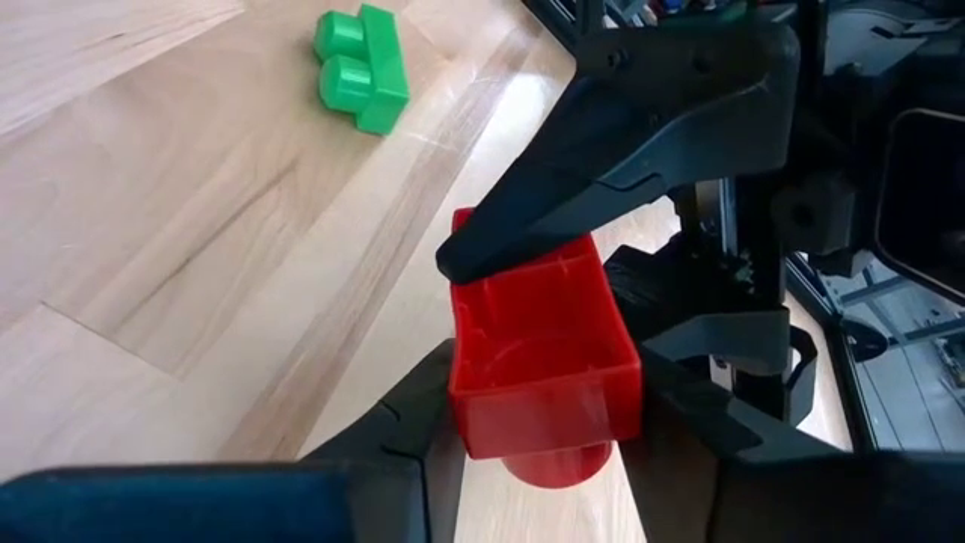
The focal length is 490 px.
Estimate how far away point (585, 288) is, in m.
0.097
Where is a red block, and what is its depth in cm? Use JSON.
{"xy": [548, 376], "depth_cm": 8.3}
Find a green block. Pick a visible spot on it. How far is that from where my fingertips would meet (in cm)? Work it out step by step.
Where the fingertips would meet: pixel (534, 358), depth ≈ 10.9 cm
Green block: pixel (364, 88), depth ≈ 24.9 cm
Forward = object depth - fingertip depth = 24.9 - 10.9 = 14.0 cm
Right of the fingertips ≈ -7.3 cm
Down from the fingertips ≈ -11.3 cm
Total distance = √(forward² + right² + down²) = √(14.0² + (-7.3)² + (-11.3)²) = 19.4 cm
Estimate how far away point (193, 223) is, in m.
0.193
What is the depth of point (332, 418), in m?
0.196
